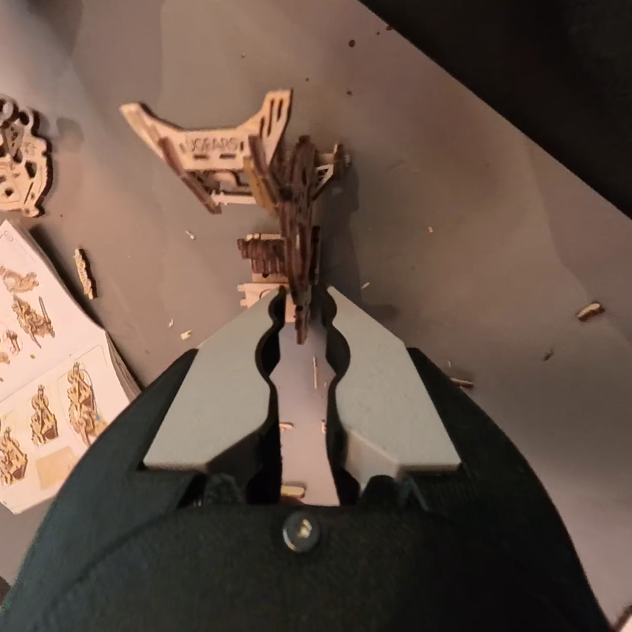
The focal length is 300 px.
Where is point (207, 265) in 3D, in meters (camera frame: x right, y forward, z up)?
(-0.064, 0.177, 0.030)

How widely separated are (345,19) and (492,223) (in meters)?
0.11

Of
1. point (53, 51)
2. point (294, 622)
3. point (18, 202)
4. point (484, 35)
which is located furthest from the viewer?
point (18, 202)

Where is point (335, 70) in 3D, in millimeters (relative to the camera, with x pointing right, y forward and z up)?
(9, 142, 114)

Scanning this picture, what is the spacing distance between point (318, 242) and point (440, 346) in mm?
84

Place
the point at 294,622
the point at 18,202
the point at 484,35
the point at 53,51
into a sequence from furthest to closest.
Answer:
the point at 18,202, the point at 53,51, the point at 484,35, the point at 294,622

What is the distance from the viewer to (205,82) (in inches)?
6.04

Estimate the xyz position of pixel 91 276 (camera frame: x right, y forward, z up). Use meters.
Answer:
(-0.148, 0.193, 0.026)

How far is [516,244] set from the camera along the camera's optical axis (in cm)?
14.6

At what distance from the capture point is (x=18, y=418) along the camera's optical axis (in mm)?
228

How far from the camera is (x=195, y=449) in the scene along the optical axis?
0.210ft

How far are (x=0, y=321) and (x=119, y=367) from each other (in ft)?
0.32

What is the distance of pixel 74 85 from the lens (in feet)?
0.55

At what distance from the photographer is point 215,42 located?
0.15 meters

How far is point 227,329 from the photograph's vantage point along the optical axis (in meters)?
0.10

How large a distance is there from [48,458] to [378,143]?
0.30 metres

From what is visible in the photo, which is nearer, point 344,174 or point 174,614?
point 174,614

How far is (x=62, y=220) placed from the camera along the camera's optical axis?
18.8 centimetres

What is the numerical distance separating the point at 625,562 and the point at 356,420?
0.22 meters

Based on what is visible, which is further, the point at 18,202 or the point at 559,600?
the point at 18,202

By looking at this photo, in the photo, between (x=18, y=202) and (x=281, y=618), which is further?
(x=18, y=202)

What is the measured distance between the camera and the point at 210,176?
107 millimetres

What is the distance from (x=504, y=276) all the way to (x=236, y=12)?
0.18m
